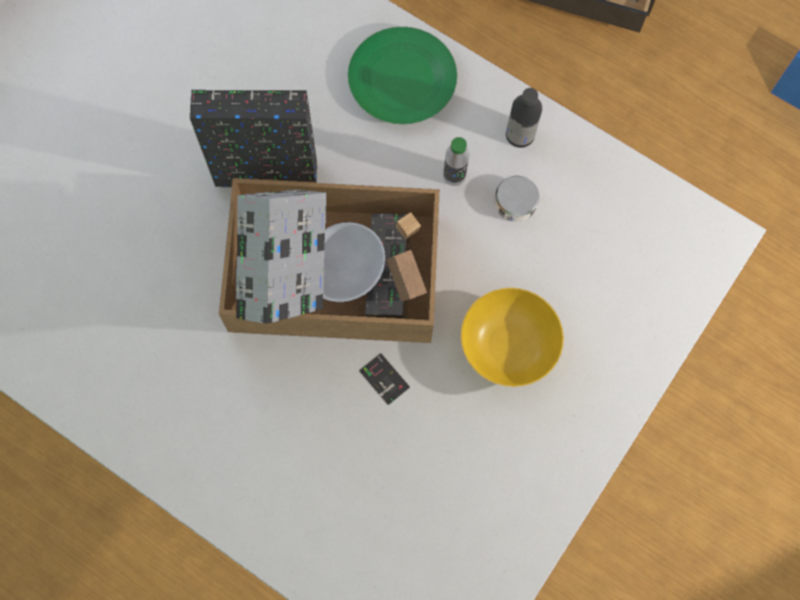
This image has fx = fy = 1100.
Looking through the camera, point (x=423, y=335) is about 2.00 m away.
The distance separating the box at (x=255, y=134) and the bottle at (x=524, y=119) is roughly 0.51 m.
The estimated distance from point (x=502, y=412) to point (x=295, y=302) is 0.44 m.
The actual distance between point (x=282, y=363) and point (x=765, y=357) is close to 1.56 m.
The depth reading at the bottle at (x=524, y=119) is 2.06 m.
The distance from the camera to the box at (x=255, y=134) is 1.92 m.
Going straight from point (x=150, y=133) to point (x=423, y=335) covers 0.69 m.
